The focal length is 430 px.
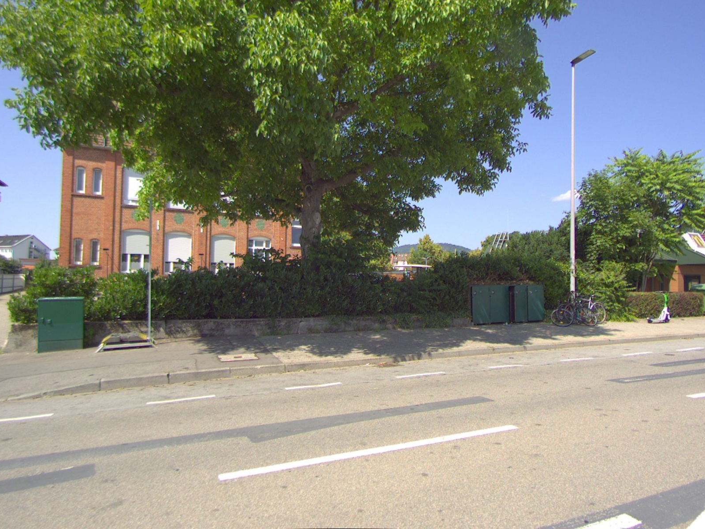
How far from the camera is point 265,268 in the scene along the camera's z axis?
39.4 ft

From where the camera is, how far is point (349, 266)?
41.5ft

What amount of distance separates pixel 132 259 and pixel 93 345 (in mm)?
25134

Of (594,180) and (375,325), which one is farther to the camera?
(594,180)

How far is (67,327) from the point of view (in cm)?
880

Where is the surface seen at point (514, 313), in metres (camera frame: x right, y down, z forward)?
(5.37, 1.57, 14.47)

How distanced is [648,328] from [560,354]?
6.10 metres

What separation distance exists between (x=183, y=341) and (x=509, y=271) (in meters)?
10.7

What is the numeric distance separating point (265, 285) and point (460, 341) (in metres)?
5.10

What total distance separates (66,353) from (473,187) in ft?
41.4

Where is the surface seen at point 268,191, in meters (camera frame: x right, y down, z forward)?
(-2.32, -1.93, 11.92)

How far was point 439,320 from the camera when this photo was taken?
43.3ft

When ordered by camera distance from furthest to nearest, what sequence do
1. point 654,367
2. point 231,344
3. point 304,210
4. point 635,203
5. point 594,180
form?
point 635,203 > point 594,180 > point 304,210 > point 231,344 > point 654,367

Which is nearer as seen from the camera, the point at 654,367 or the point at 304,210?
the point at 654,367

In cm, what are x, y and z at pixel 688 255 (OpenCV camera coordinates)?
(2339, -61, 3058)

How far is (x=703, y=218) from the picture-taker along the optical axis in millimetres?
18683

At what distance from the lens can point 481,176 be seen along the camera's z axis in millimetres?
14577

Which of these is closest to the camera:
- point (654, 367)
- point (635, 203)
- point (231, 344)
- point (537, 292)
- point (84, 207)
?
point (654, 367)

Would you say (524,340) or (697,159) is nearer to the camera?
(524,340)

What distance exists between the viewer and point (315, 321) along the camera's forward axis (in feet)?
37.9

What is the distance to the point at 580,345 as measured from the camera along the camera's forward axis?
10.8 m

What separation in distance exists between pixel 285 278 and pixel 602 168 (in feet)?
50.8

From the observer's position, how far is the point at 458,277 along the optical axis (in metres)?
13.6
